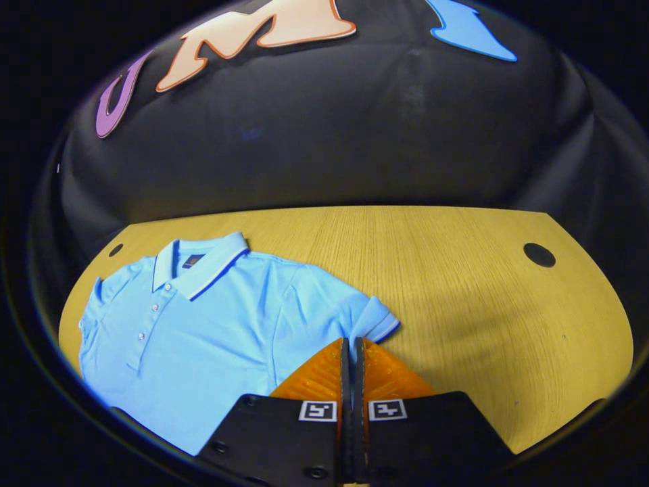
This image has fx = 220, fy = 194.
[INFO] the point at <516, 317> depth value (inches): 5.4
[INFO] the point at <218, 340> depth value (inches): 6.8
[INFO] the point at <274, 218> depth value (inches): 14.2
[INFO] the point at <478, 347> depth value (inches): 5.1
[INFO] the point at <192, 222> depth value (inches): 15.9
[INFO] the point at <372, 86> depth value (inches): 8.9
